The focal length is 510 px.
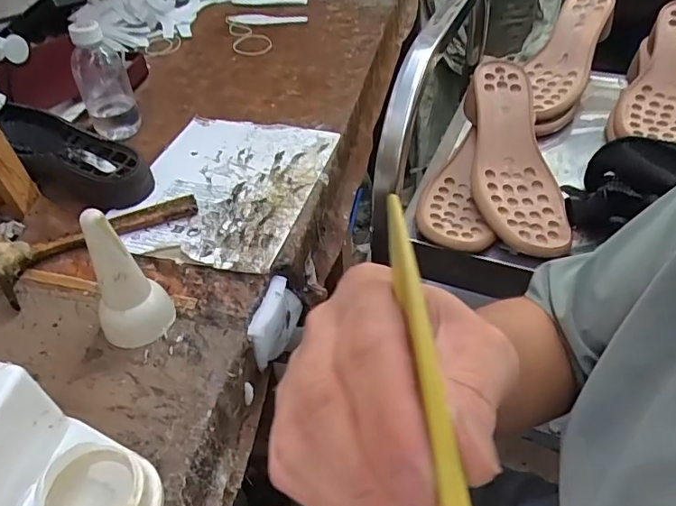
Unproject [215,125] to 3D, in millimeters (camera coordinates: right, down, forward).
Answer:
(-188, -195, 782)

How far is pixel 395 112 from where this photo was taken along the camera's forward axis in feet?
1.73

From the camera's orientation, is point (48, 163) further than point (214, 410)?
Yes

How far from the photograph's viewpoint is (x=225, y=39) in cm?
103.4

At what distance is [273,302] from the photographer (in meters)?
0.54

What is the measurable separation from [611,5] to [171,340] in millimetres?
720

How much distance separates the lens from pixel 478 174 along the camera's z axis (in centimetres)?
54.9

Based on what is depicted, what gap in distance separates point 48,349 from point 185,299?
139 mm

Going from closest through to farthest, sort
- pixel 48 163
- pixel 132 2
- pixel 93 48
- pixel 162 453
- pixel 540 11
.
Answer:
1. pixel 162 453
2. pixel 48 163
3. pixel 93 48
4. pixel 132 2
5. pixel 540 11

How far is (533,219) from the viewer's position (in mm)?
526

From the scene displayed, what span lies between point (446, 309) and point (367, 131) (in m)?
0.76

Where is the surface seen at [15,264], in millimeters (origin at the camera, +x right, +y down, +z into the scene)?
(-360, 13, 562)

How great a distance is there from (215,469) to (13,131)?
53.6 cm

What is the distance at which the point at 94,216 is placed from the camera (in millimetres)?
424

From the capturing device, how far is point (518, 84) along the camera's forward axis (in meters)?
0.59

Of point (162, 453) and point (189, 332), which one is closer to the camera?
point (162, 453)

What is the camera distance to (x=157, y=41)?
1.04 meters

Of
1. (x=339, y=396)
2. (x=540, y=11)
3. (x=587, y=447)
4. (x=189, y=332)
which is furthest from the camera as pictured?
(x=540, y=11)

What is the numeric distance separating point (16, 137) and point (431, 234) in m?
0.56

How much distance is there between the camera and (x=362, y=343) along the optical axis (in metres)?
0.14

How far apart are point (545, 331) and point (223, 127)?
0.59 metres

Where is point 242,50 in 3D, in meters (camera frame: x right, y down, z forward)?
(-0.187, -0.397, 1.002)

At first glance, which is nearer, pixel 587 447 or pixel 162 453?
pixel 587 447
